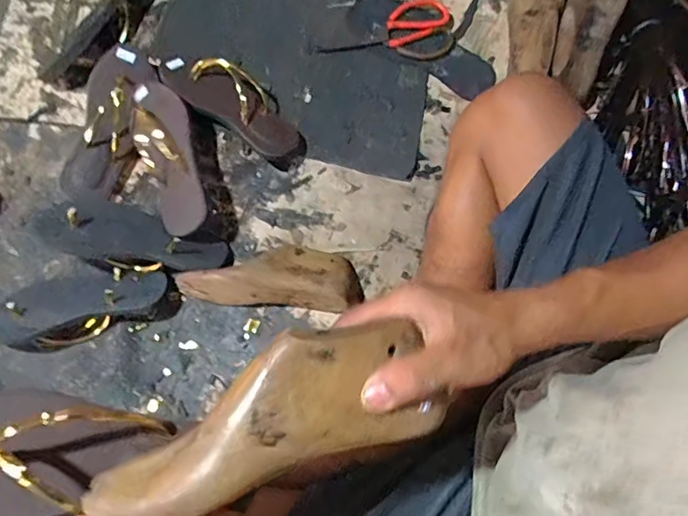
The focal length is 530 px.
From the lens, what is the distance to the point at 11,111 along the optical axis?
81.5cm

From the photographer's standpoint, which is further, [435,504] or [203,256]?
[203,256]

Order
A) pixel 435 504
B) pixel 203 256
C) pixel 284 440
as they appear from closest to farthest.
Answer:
pixel 284 440
pixel 435 504
pixel 203 256

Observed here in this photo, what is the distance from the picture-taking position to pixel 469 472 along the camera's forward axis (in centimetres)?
49.3

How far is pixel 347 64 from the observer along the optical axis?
0.795 m

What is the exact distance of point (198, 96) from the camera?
0.743 meters

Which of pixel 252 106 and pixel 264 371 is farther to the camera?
pixel 252 106

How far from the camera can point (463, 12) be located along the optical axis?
80.4 cm

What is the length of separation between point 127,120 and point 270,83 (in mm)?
213

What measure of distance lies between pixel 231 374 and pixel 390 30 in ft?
1.800

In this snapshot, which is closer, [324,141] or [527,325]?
[527,325]

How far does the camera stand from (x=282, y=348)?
1.068 feet

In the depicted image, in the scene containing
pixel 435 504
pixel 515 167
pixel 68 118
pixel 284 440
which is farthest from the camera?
pixel 68 118

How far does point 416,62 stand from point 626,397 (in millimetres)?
628

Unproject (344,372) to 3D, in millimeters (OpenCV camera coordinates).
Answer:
(0, 71, 327)

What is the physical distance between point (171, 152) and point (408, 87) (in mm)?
355

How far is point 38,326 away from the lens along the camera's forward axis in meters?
0.689

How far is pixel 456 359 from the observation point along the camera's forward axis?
12.63 inches

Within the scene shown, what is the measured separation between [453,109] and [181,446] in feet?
2.036

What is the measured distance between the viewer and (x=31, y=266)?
75.7cm

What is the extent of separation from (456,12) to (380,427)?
0.690 m

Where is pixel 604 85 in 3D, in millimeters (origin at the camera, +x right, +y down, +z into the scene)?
(372, -246, 746)

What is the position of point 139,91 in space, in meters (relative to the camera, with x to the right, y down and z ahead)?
(-0.290, -0.236, 0.753)
